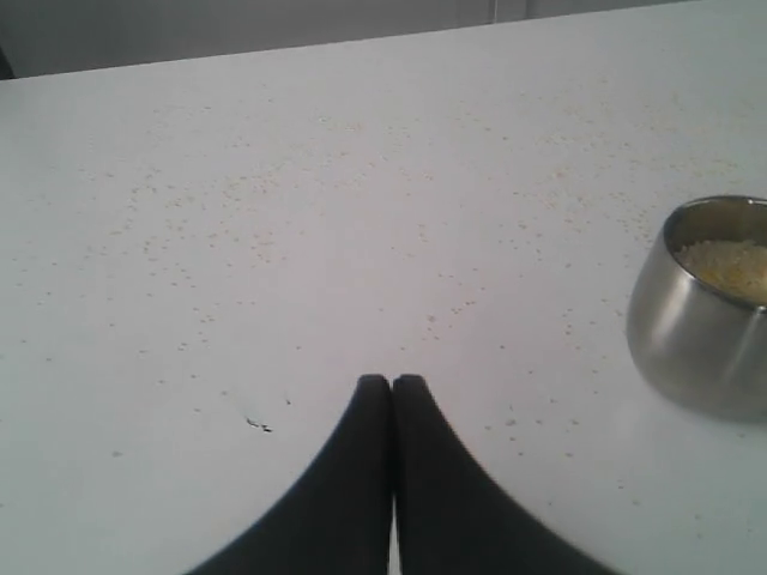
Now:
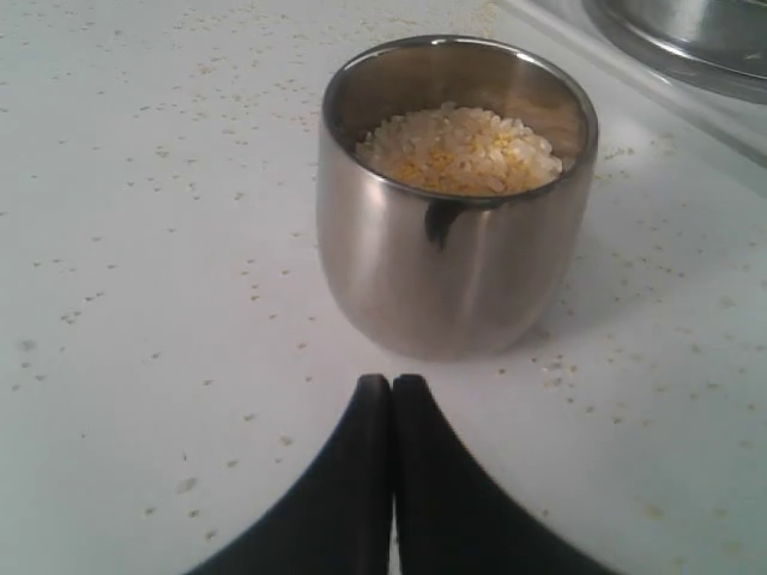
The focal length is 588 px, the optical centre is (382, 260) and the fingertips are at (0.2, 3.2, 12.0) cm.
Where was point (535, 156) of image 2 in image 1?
out of view
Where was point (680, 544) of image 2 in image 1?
out of view
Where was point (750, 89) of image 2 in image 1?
out of view
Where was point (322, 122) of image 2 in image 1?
[662, 235]
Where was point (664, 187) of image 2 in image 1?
out of view
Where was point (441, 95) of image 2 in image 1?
[745, 233]
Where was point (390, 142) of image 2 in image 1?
[699, 256]
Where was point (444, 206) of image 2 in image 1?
[730, 305]
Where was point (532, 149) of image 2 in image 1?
out of view
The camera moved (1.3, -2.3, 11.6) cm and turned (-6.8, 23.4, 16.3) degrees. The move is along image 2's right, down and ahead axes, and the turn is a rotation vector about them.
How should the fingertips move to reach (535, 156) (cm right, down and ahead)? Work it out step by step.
Match in image 1: out of view, so can't triangulate
Depth by eye: about 16.2 cm
Right of the camera = (x - centre x) * depth / focal length = (535 - 382) * 16.2 / 588 = 4.2 cm
Down from the camera = (y - centre y) * depth / focal length = (156 - 260) * 16.2 / 588 = -2.9 cm
Offset = (right, down, depth) - fingertips = (4.2, -2.9, 16.2) - (0.2, 3.2, 12.0) = (4.0, -6.1, 4.2) cm
Is that point where the fingertips would close? no
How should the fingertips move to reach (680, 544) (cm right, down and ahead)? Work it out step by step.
Match in image 1: out of view, so can't triangulate
Depth by eye: about 15.0 cm
Right of the camera: about 7.5 cm
Down from the camera: about 7.1 cm
Offset = (right, down, depth) - fingertips = (7.5, 7.1, 15.0) - (0.2, 3.2, 12.0) = (7.3, 3.9, 3.0) cm
Is that point where the fingertips would close? no
